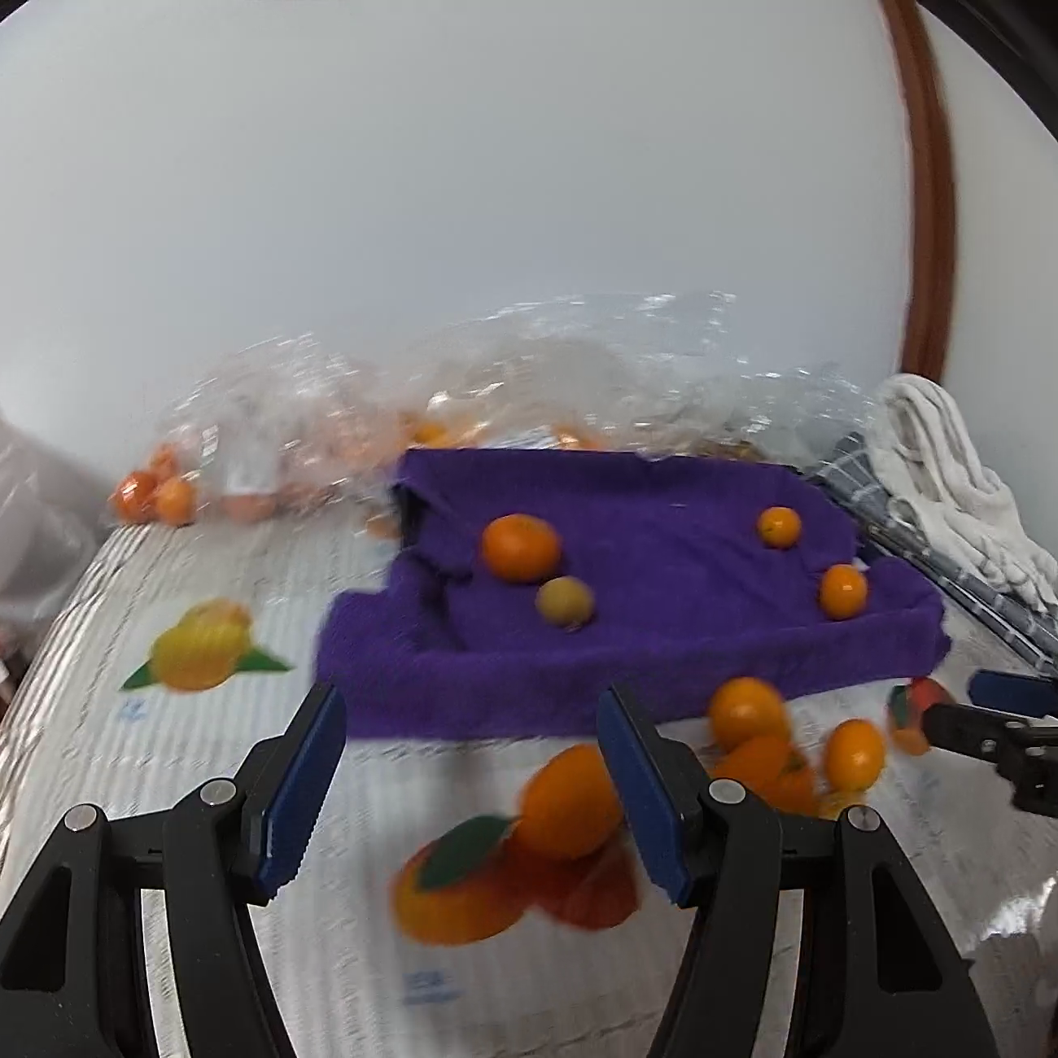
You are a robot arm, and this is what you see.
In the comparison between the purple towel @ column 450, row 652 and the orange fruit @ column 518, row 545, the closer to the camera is the purple towel.
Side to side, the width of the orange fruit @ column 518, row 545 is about 43 millimetres.
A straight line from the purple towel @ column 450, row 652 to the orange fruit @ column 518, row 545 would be 84 millimetres long.
